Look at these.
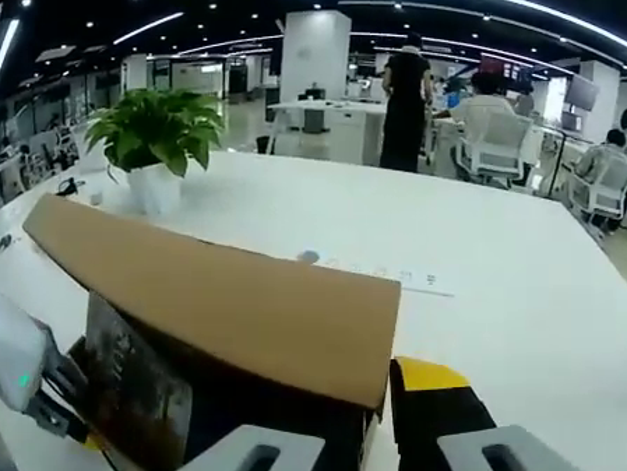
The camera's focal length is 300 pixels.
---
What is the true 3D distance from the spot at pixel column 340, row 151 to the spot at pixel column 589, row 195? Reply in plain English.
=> The spot at pixel column 340, row 151 and the spot at pixel column 589, row 195 are 262 cm apart.
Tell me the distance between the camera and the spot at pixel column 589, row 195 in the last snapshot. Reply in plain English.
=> The camera is separated from the spot at pixel column 589, row 195 in the last snapshot by 169 cm.
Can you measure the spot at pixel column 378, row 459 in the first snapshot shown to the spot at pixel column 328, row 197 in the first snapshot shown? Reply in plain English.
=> The distance separating the spot at pixel column 378, row 459 in the first snapshot shown and the spot at pixel column 328, row 197 in the first snapshot shown is roughly 61 cm.
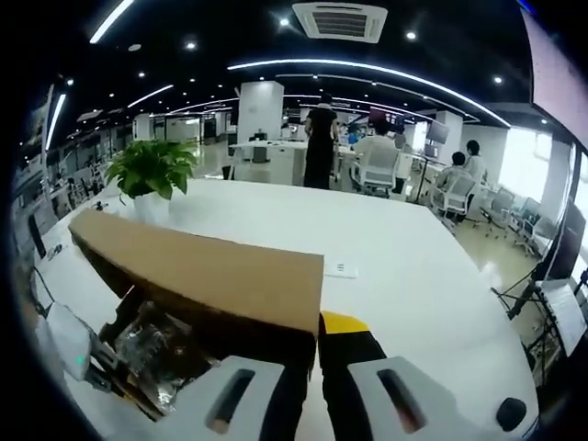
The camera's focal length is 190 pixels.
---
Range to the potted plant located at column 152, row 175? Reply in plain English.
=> From where the picture was taken, the potted plant located at column 152, row 175 is about 44 cm away.
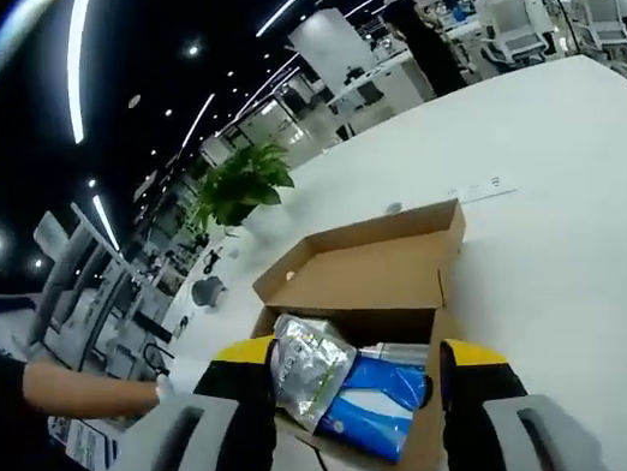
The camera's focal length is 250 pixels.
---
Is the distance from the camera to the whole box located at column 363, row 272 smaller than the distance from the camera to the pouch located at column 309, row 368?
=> no
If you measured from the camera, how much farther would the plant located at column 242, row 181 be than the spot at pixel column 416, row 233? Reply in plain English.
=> The distance from the camera to the plant located at column 242, row 181 exceeds that to the spot at pixel column 416, row 233 by 37 cm.
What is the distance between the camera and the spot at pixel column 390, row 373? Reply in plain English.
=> From the viewpoint of this photo, the spot at pixel column 390, row 373 is 21 cm away.
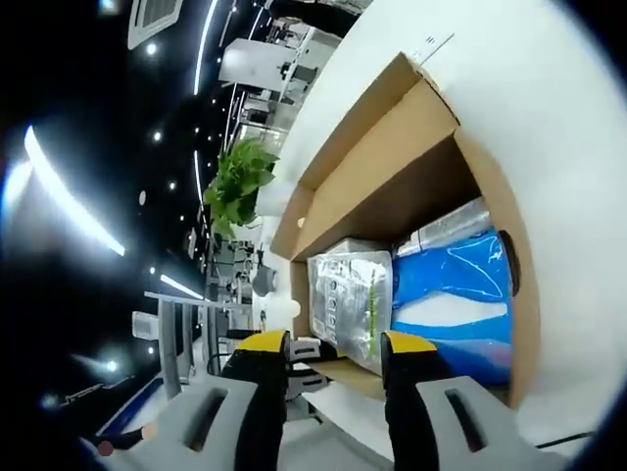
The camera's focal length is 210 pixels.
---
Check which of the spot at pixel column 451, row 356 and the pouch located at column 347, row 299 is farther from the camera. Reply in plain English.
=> Between the spot at pixel column 451, row 356 and the pouch located at column 347, row 299, the object deeper in the scene is the pouch located at column 347, row 299.
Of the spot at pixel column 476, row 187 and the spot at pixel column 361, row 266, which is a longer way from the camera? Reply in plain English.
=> Between the spot at pixel column 476, row 187 and the spot at pixel column 361, row 266, the object deeper in the scene is the spot at pixel column 361, row 266.
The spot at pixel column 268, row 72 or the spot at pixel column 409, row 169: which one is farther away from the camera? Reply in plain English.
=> As for the spot at pixel column 268, row 72 and the spot at pixel column 409, row 169, the farther away is the spot at pixel column 268, row 72.
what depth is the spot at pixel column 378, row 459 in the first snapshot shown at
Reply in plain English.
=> The distance between the camera and the spot at pixel column 378, row 459 in the first snapshot shown comes out to 21 cm.
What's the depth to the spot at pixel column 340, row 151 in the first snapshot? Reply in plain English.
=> The spot at pixel column 340, row 151 in the first snapshot has a depth from the camera of 318 cm.
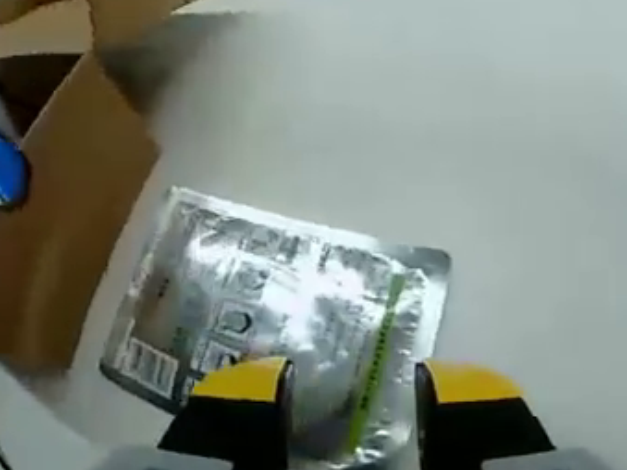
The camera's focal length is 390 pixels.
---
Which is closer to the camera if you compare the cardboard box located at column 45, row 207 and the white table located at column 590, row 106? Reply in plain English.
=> Comparing the cardboard box located at column 45, row 207 and the white table located at column 590, row 106, the smaller distance from the camera belongs to the cardboard box.
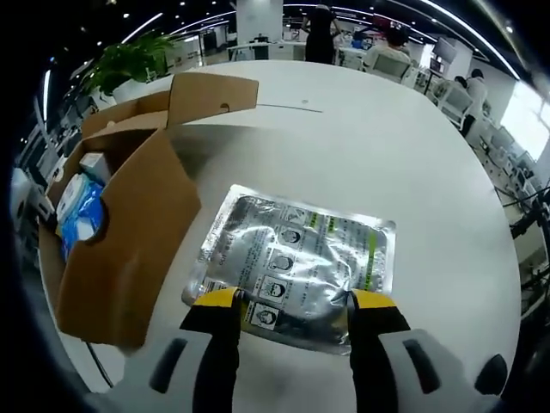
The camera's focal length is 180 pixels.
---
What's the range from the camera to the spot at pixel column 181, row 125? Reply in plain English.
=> The spot at pixel column 181, row 125 has a depth from the camera of 26 cm.
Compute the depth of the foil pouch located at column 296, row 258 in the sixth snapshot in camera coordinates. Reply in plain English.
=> The foil pouch located at column 296, row 258 in the sixth snapshot has a depth from the camera of 13 cm.
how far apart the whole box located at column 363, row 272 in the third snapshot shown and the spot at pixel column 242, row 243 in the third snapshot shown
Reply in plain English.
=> The 3D distance between the whole box located at column 363, row 272 in the third snapshot shown and the spot at pixel column 242, row 243 in the third snapshot shown comes to 85 cm.
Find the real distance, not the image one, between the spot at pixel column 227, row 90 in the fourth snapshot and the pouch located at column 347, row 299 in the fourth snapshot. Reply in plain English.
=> Going straight from the spot at pixel column 227, row 90 in the fourth snapshot to the pouch located at column 347, row 299 in the fourth snapshot covers 645 cm.
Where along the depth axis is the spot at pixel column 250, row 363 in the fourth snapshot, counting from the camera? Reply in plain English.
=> From where the picture was taken, the spot at pixel column 250, row 363 in the fourth snapshot is about 7 cm away.
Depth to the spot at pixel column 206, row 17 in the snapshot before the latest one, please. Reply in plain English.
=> The camera sees the spot at pixel column 206, row 17 in the snapshot before the latest one at a depth of 29 cm.
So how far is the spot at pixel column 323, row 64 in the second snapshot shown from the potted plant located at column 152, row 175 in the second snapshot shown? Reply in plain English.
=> Measured in 3D, the distance from the spot at pixel column 323, row 64 in the second snapshot shown to the potted plant located at column 152, row 175 in the second snapshot shown is 460 cm.
